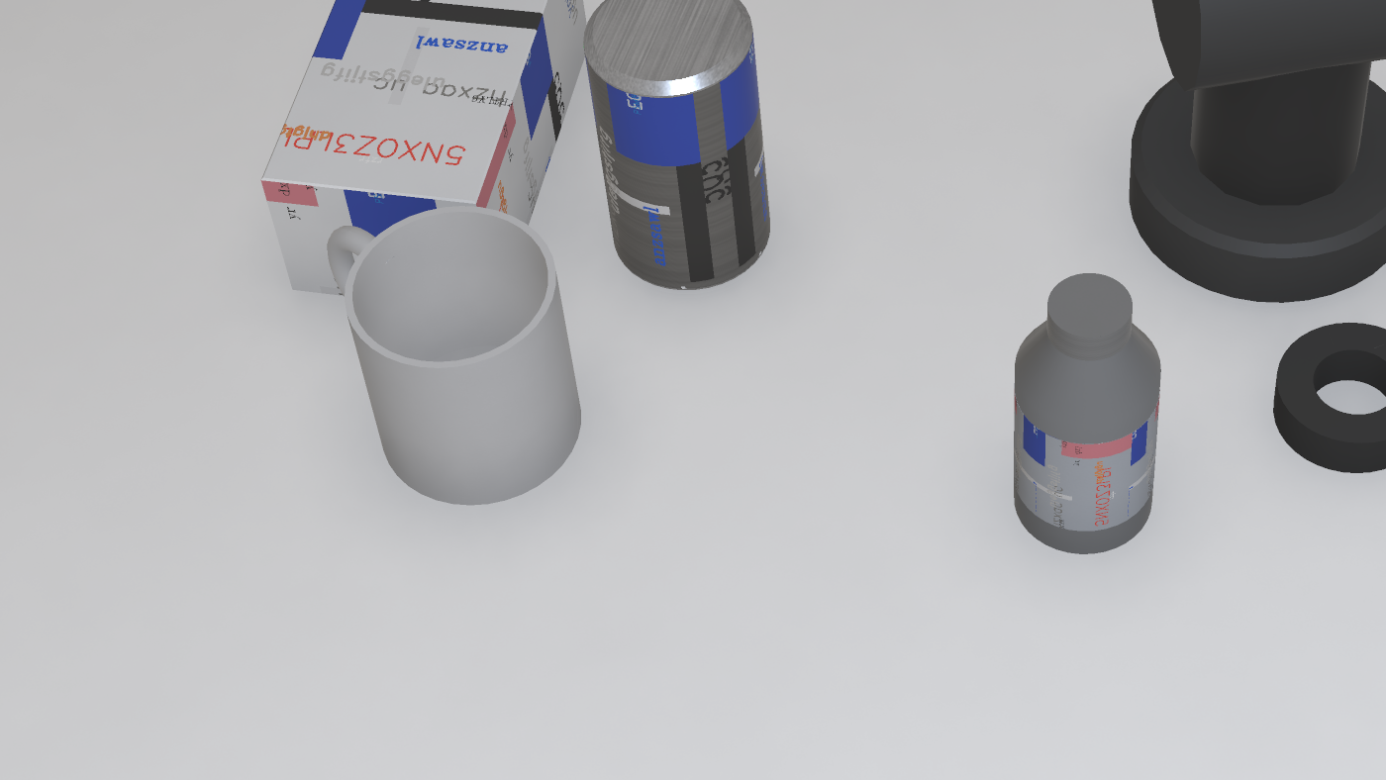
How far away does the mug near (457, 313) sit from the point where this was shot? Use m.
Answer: 1.181
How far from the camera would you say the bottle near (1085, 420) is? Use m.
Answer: 1.052
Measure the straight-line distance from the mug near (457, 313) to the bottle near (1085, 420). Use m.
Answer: 0.272
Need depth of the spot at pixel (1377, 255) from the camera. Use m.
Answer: 1.176
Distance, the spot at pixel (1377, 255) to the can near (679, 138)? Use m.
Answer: 0.286
